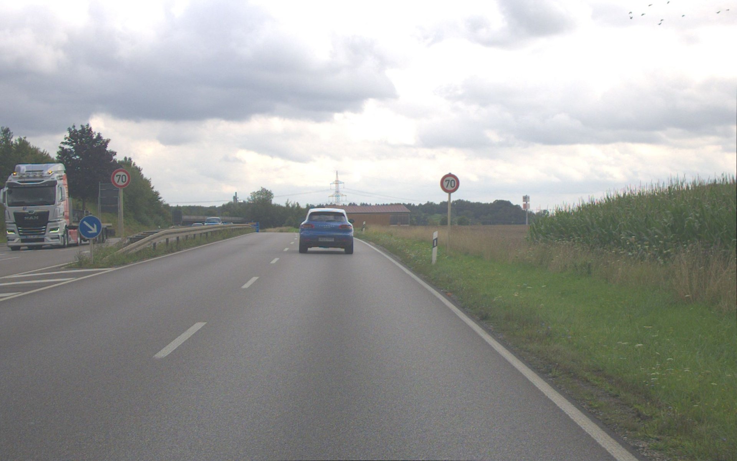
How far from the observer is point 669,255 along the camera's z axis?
27641 mm

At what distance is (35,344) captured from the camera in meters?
14.8

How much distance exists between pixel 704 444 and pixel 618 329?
722 centimetres

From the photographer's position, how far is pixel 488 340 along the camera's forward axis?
1577 cm

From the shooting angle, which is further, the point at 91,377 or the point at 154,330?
the point at 154,330

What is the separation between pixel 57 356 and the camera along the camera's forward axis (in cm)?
1350

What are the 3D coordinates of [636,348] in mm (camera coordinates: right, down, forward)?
(2950, 1325, 14335)

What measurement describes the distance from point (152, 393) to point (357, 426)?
7.34 ft

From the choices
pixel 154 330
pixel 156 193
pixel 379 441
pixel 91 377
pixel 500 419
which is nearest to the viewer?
pixel 379 441

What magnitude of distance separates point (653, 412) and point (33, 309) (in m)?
11.7

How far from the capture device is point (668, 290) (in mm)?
22601

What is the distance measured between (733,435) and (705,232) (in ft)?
50.9

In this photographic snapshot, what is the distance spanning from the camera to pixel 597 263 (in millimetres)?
29913

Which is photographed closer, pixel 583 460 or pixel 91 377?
pixel 583 460

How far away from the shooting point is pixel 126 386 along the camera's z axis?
1141 cm

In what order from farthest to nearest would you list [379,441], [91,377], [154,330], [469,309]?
[469,309] > [154,330] > [91,377] > [379,441]

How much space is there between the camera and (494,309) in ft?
63.7

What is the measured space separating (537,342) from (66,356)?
5.53 metres

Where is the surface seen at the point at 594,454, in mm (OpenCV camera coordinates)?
(1455, 1449, 8397)

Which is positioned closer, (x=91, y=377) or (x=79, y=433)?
(x=79, y=433)

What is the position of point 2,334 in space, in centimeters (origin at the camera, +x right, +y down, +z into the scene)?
(-443, 131, 1601)

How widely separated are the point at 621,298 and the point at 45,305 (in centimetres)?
984

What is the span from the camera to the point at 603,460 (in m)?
8.19
